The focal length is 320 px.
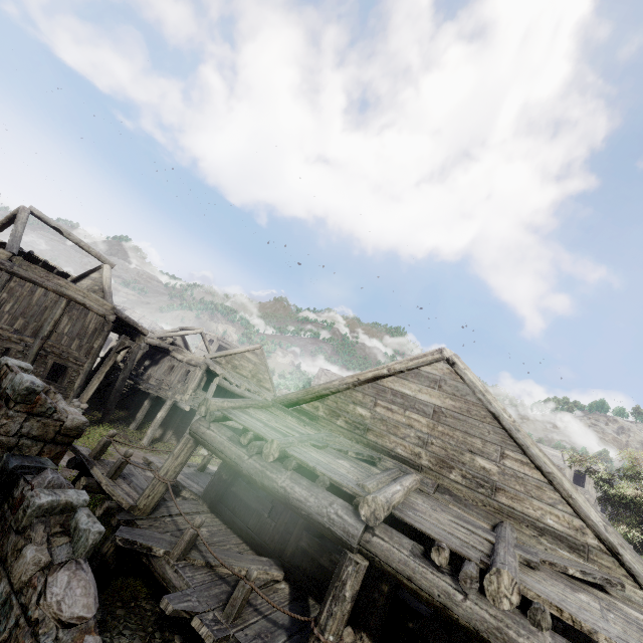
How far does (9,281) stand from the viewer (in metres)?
14.1

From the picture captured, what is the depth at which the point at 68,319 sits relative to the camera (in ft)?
52.7

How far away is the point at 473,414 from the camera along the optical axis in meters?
7.30

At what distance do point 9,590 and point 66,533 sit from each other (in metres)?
0.76

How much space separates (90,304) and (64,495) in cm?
1447

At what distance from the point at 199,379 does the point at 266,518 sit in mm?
16347

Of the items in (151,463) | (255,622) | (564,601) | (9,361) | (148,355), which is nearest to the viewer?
(564,601)

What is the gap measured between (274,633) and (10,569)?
3990 mm

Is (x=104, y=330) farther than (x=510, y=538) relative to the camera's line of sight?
Yes

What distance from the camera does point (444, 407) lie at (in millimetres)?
7641

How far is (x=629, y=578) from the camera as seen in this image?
525 centimetres

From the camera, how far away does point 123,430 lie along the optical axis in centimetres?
1875

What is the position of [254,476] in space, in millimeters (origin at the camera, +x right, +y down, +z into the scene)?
(-1296, 3010, 6234)

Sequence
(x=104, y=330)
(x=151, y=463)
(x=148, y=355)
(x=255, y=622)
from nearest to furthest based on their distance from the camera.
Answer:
(x=255, y=622) < (x=151, y=463) < (x=104, y=330) < (x=148, y=355)

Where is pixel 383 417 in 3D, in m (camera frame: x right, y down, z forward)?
(1.58, 2.45, 8.20)

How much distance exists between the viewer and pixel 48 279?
15.2 metres

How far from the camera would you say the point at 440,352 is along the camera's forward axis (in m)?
8.18

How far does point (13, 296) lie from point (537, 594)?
65.1 feet

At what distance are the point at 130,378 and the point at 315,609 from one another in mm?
20708

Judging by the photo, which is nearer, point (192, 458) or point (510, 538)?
point (510, 538)

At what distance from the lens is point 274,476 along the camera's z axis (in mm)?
6043

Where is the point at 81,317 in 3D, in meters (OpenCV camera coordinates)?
(-12.31, -0.18, 16.52)

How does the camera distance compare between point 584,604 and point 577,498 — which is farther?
point 577,498
